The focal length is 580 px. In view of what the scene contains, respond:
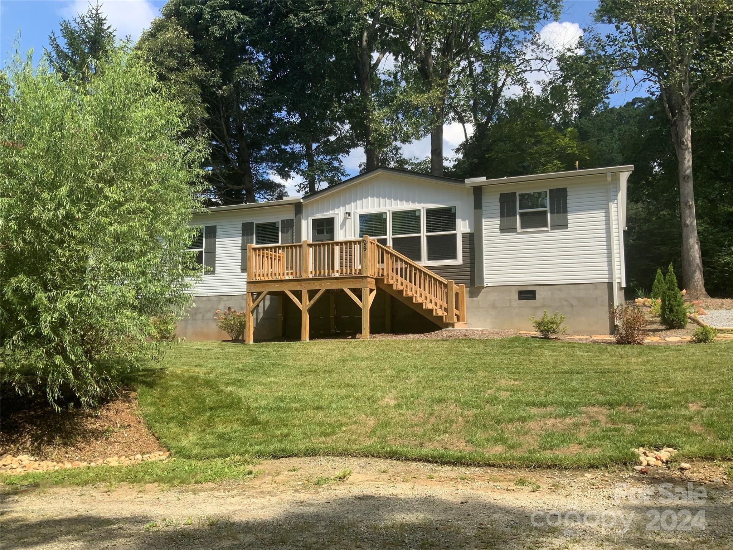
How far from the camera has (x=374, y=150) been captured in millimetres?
25672

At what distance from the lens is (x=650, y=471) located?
554 cm

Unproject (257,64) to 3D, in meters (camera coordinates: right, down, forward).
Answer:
(-4.98, -9.62, 26.72)

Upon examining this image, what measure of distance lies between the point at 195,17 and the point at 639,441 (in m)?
25.0

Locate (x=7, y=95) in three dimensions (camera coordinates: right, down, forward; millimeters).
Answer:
(-5148, -2580, 8391)

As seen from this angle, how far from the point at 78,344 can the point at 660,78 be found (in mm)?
20853

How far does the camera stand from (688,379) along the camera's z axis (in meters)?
8.27

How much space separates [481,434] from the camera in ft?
22.9

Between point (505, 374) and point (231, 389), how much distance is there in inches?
172

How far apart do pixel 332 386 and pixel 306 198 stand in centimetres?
845

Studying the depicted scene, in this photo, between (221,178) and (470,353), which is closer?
(470,353)

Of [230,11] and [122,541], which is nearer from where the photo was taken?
[122,541]

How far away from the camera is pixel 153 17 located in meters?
26.5

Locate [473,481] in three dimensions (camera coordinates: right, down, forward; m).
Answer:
(1.03, 1.99, 5.63)

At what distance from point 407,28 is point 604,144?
601 inches

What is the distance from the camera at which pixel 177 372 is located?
33.6 ft

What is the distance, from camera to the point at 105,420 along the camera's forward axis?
8273 mm

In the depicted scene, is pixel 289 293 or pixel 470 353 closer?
pixel 470 353

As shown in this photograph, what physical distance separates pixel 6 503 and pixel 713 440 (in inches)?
282

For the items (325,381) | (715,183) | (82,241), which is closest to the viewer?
(82,241)

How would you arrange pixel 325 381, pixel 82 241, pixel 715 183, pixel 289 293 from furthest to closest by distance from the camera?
pixel 715 183 → pixel 289 293 → pixel 325 381 → pixel 82 241

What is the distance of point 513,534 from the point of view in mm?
4043

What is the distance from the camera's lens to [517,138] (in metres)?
26.8
